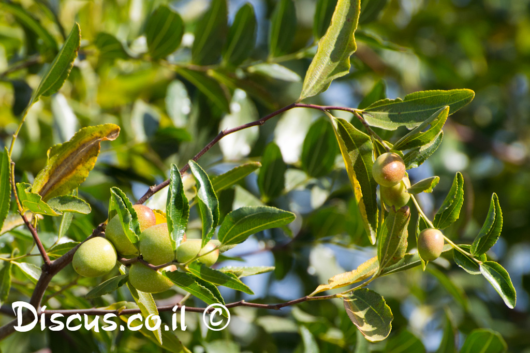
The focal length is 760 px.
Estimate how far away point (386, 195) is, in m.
0.38
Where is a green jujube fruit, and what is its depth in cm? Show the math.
Location: (94, 258)
Edges: (73, 268), (114, 248)
Size in pixels = sqrt((114 - 73)^2 + (268 - 248)^2) = 46 px
Real size ≈ 2.1 cm
Distance from the camera = focal length * real size / size in pixels = 760 * 2.1 / 46 = 34.7 cm
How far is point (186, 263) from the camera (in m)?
0.36
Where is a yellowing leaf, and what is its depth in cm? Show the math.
Location: (72, 161)
Edges: (38, 193), (114, 124)
Size in pixels = sqrt((114 - 38)^2 + (193 - 124)^2) = 103 px
Real size ≈ 5.3 cm
Distance from the camera = focal length * real size / size in pixels = 760 * 5.3 / 103 = 39.1 cm
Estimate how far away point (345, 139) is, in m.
0.40
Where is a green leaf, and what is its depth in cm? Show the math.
Location: (359, 172)
Edges: (346, 120), (374, 243)
Size in pixels = sqrt((374 - 346)^2 + (243 - 120)^2) = 126 px
Real size ≈ 6.6 cm
Distance from the camera = focal length * real size / size in pixels = 760 * 6.6 / 126 = 39.8 cm
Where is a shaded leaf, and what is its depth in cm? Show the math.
Location: (369, 313)
Edges: (352, 291), (386, 337)
Size in pixels = sqrt((386 - 352)^2 + (337 - 291)^2) = 57 px
Real size ≈ 2.8 cm
Distance from the camera = focal length * real size / size in pixels = 760 * 2.8 / 57 = 37.3 cm
